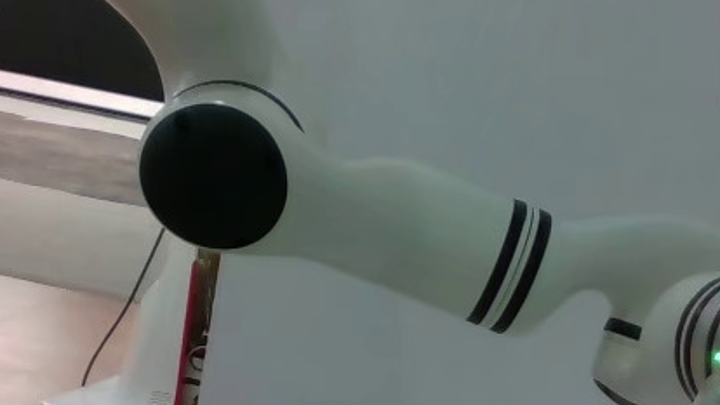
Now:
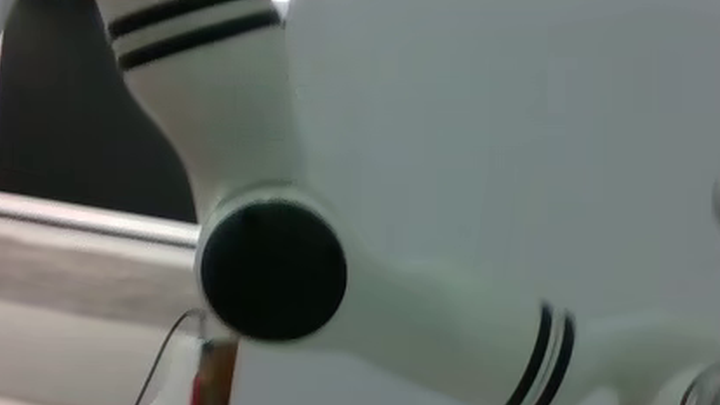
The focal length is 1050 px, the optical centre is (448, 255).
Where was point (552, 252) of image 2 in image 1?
[546, 144]
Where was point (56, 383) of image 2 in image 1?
[60, 262]
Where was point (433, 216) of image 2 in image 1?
[426, 103]
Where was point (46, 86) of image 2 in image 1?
out of view
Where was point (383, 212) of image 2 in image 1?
[374, 98]
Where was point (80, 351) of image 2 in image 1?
[84, 232]
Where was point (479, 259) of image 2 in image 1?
[471, 150]
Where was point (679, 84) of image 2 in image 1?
out of view
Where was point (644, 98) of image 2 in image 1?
out of view
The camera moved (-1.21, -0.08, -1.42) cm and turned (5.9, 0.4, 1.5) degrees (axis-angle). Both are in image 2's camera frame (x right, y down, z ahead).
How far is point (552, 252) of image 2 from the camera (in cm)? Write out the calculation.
Match in image 1: (546, 144)
Lens distortion: small
Without the rotation = (546, 144) rotated by (-5.9, -0.4, -1.5) degrees = (537, 250)
Parallax in x = 537 - 552 = -15 px
Pixels from centre = 537 - 448 = 89 px
Depth = (focal length * move right - pixels from centre * move ahead) / parallax = (1050 * (-1.21) - 89 * (-1.42)) / (-15) = (-1270.5 - (-126.38)) / (-15) = -1144.12 / (-15) = 76.3 cm
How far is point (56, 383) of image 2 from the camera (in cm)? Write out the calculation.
Match in image 1: (60, 262)
Lens distortion: small
Without the rotation = (60, 262) rotated by (-5.9, -0.4, -1.5) degrees = (51, 381)
Parallax in x = 51 - 56 = -5 px, too small to triangulate
Estimated depth ~ 345.6 cm
